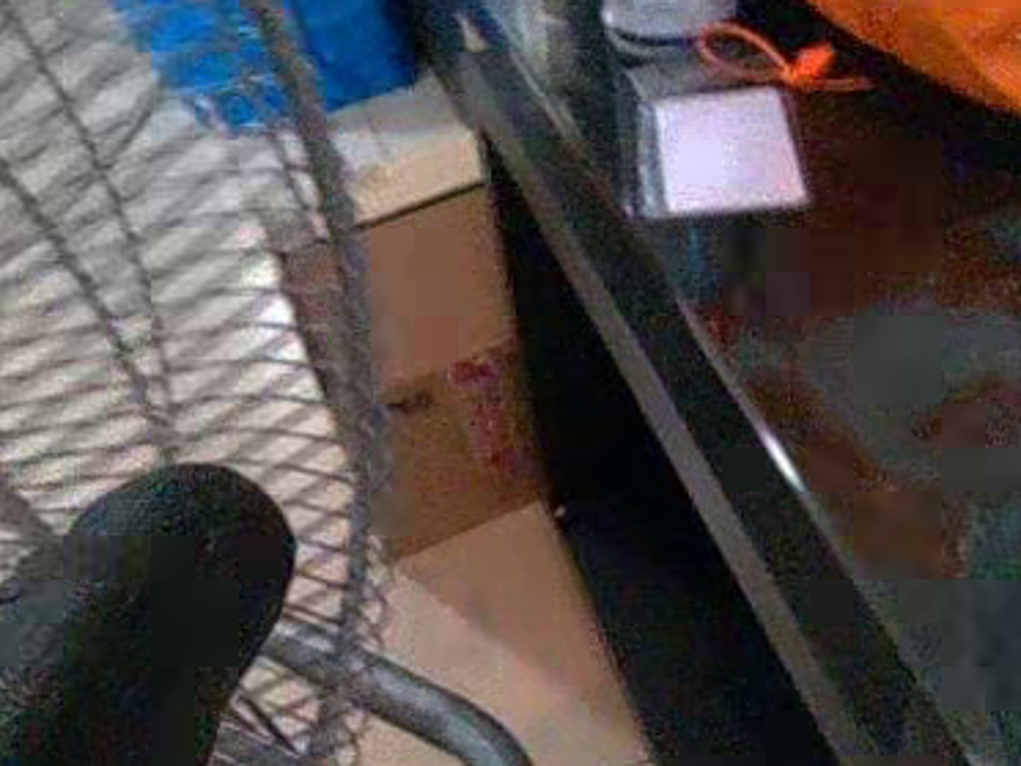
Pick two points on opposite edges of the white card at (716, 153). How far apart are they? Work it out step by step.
Actual size ≈ 5.2 cm
Endpoints: (660, 159), (794, 145)
Size in pixels = sqrt((794 - 660)^2 + (159 - 145)^2) = 135 px
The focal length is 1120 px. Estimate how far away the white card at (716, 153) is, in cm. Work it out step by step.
Depth = focal length * actual size / size in pixels = 1120 * 5.2 / 135 = 43.1 cm
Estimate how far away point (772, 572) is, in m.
0.370
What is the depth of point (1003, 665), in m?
0.093
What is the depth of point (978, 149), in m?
0.413
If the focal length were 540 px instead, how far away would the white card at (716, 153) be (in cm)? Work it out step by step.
Depth = focal length * actual size / size in pixels = 540 * 5.2 / 135 = 20.8 cm
